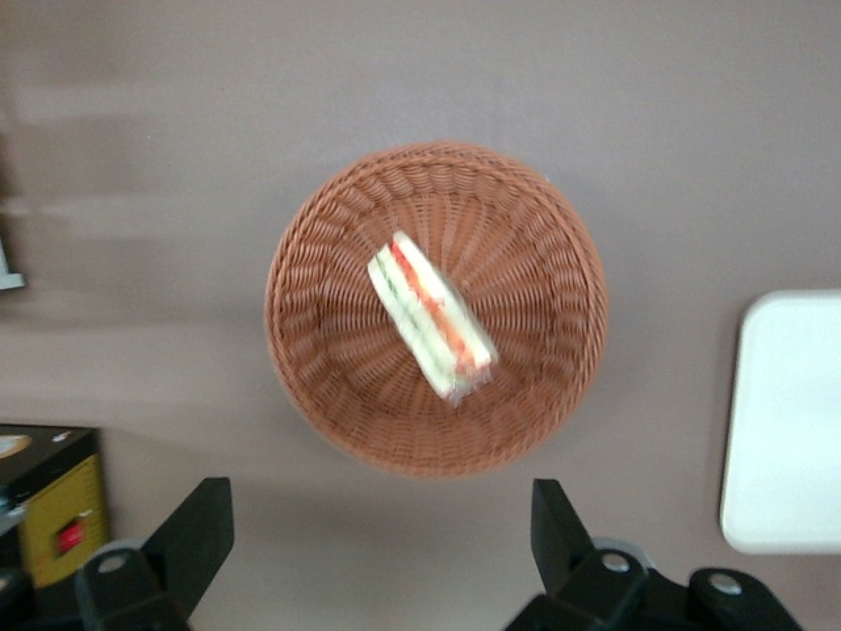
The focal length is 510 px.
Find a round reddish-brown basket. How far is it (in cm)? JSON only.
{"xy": [552, 263], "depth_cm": 46.0}
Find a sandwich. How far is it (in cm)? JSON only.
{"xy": [432, 317], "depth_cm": 39.2}
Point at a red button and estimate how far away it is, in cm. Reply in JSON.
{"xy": [70, 537], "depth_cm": 48.0}
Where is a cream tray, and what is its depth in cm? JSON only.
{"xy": [789, 421], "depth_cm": 50.3}
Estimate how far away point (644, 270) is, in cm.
47.9
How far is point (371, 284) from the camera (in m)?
0.47
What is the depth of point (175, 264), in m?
0.49
